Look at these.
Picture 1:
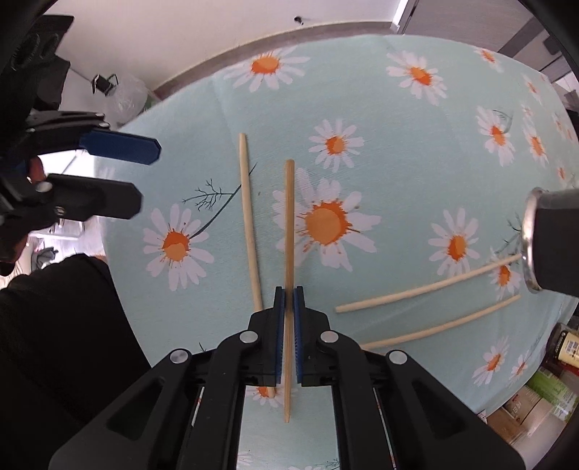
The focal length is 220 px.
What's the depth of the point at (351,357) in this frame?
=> It's 62mm away.
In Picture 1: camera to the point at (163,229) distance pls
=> Roughly 142mm from the viewpoint.
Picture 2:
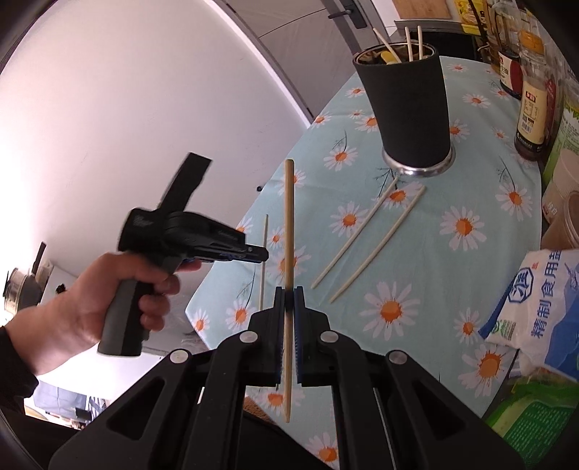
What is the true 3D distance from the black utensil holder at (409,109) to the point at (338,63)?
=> It comes to 1293mm.
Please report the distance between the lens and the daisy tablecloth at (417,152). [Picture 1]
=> Maybe 129mm.
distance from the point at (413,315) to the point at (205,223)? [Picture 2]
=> About 217mm apart.
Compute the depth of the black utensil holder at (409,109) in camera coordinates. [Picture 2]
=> Maybe 180mm.
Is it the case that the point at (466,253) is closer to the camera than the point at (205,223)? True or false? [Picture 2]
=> false
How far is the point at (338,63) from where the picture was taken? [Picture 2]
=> Close to 1031mm.
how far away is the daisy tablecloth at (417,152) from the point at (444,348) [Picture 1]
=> About 149mm, straight-line.
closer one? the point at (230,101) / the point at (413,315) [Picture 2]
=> The closer one is the point at (413,315).
